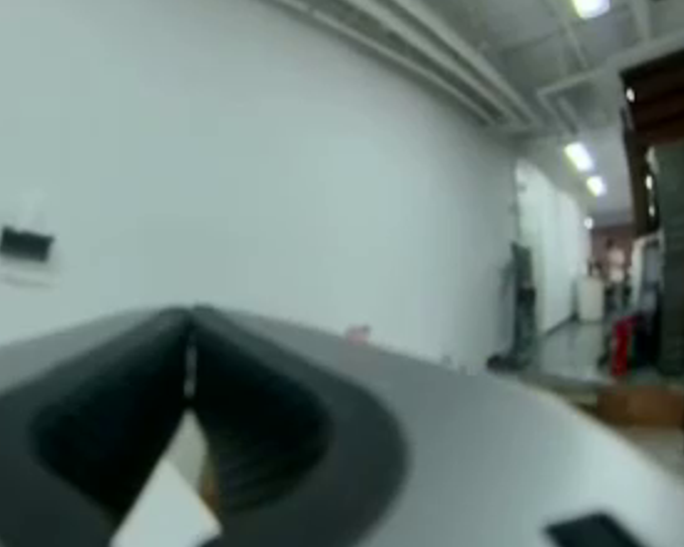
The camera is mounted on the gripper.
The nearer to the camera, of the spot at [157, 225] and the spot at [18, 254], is the spot at [18, 254].
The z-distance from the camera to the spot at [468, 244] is 3.39 m.
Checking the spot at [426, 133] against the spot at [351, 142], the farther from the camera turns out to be the spot at [426, 133].
